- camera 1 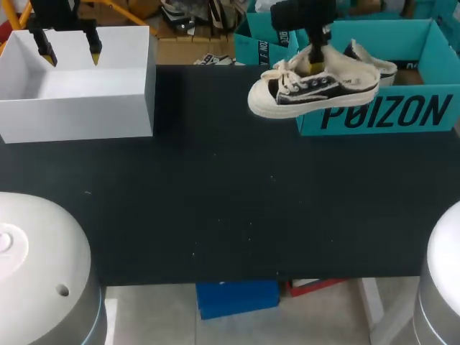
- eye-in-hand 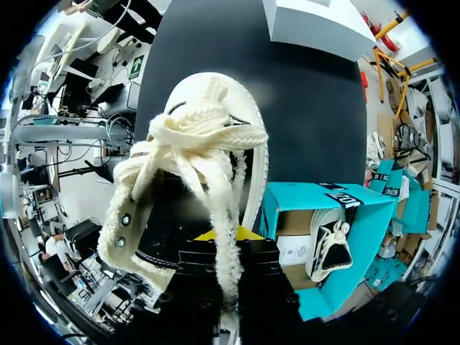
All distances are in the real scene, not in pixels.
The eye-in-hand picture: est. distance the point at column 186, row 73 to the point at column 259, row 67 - 194 millimeters
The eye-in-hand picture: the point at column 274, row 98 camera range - 321 millimeters
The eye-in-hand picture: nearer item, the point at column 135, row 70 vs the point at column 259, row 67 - The point at column 259, row 67
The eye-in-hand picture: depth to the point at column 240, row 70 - 318 millimeters
